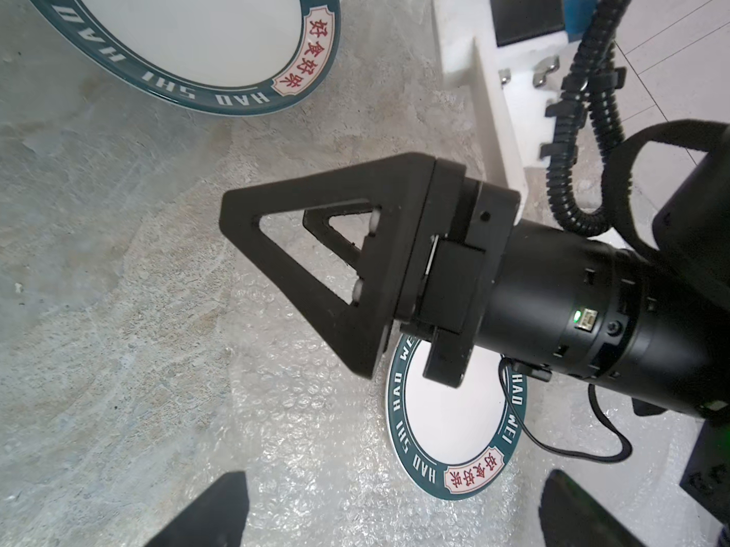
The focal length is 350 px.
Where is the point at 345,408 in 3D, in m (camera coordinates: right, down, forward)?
(-0.014, 0.099, 0.272)

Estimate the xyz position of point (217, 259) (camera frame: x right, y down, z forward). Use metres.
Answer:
(-0.097, -0.009, 0.244)

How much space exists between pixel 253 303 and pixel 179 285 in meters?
0.045

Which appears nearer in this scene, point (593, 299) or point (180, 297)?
point (593, 299)

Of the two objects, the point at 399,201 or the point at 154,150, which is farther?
the point at 154,150

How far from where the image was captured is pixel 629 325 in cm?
10.0

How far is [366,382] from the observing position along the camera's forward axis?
0.929 ft

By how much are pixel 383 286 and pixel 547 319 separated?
0.182 ft

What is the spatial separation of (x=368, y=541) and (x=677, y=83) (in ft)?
2.006

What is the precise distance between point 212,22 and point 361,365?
25.7cm

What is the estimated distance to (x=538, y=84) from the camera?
0.117 metres

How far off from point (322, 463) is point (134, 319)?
155mm

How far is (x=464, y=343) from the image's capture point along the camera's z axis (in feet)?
0.339

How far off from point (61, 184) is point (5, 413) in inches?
4.57

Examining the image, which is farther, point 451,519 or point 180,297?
point 451,519

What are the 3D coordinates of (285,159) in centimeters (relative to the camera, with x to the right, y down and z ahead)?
(-5.8, -8.0, 27.1)

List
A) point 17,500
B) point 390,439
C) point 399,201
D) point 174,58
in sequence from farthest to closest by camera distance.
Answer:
point 390,439 → point 174,58 → point 17,500 → point 399,201

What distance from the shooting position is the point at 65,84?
21.9 cm

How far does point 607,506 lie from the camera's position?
0.414 m

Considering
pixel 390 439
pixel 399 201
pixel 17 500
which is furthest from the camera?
pixel 390 439

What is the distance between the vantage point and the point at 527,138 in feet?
0.386

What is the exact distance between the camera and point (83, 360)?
210 mm

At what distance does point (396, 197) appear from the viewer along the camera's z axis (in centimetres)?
10.2
